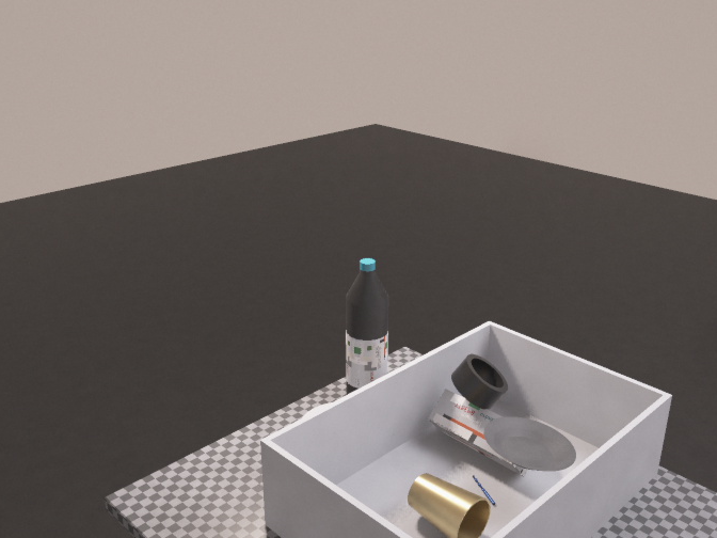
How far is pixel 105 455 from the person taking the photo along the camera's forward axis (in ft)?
8.84

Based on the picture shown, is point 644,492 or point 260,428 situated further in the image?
point 260,428

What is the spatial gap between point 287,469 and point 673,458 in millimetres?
1955

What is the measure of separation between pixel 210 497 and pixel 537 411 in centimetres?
67.0

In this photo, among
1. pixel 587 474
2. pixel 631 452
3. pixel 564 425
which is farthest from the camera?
pixel 564 425

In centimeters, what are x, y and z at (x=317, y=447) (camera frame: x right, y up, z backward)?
(-7.0, -30.6, -131.1)

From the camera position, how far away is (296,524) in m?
1.21

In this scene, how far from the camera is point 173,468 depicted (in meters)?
1.43

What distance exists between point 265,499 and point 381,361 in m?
0.43

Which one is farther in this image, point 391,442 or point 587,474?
point 391,442

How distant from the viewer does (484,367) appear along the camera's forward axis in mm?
1483

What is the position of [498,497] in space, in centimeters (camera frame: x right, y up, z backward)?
(24.7, -40.3, -134.5)

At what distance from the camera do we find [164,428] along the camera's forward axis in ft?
9.33

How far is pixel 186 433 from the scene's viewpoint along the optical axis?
2812 millimetres

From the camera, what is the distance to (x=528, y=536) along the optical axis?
1080 millimetres

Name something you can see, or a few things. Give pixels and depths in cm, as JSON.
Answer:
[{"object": "plate", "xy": [529, 444], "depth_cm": 133.5}, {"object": "bottle", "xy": [366, 329], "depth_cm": 155.0}, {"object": "cup", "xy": [449, 507], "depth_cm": 121.2}]

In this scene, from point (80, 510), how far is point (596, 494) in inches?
70.52

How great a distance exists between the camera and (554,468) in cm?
126.1
